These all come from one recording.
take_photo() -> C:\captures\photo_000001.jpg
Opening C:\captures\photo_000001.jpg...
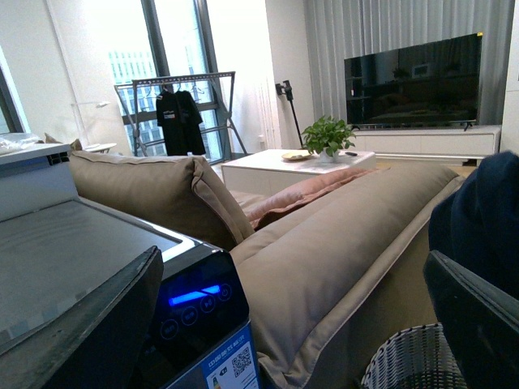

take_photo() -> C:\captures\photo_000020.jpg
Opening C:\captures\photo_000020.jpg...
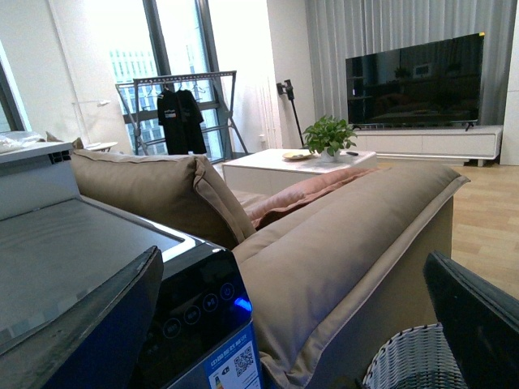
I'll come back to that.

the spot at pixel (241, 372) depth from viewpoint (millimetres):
367
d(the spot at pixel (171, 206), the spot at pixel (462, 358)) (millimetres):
706
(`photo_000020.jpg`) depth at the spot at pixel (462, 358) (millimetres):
84
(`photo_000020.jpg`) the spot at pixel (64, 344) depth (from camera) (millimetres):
62
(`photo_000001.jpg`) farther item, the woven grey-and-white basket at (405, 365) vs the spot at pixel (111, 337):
woven grey-and-white basket at (405, 365)
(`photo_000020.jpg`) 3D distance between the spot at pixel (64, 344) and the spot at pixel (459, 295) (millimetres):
93
